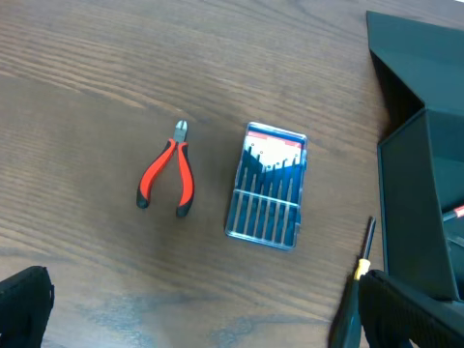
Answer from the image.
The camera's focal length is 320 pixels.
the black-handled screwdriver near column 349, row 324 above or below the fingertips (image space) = below
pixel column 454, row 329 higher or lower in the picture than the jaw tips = lower
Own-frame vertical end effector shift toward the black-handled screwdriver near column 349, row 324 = down
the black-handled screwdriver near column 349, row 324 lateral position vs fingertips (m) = 0.13 right
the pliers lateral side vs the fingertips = left
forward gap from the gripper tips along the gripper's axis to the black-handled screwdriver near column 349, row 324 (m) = 0.13
